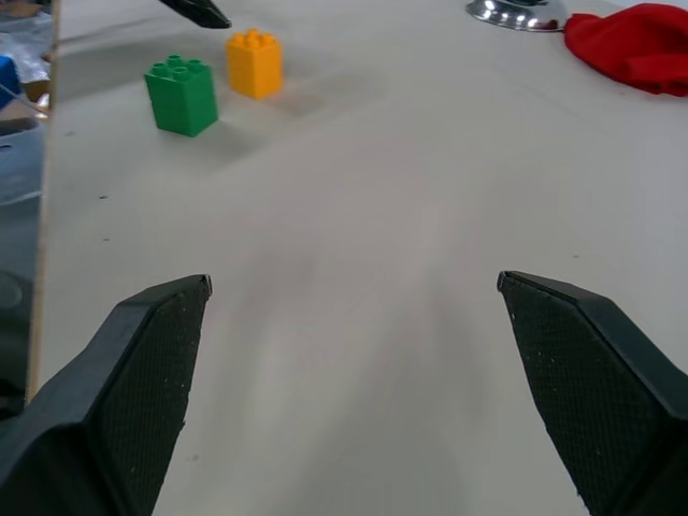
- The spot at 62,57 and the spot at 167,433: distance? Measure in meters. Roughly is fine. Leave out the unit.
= 0.41
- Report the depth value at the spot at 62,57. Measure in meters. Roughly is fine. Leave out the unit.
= 0.37
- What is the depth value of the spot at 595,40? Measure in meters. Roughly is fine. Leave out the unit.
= 0.46
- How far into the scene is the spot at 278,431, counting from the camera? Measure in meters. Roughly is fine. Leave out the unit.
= 0.15
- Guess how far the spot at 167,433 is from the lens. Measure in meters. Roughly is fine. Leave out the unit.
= 0.07
